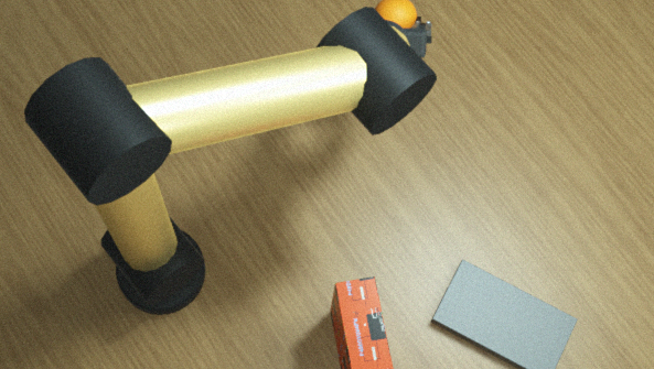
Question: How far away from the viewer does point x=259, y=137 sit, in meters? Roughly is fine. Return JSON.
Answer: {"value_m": 1.7}

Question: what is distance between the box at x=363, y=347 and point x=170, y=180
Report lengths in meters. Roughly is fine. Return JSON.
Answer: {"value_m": 0.5}

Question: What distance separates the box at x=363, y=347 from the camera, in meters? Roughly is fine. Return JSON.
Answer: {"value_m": 1.4}

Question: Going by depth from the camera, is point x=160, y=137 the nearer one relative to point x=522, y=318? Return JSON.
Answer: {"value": true}

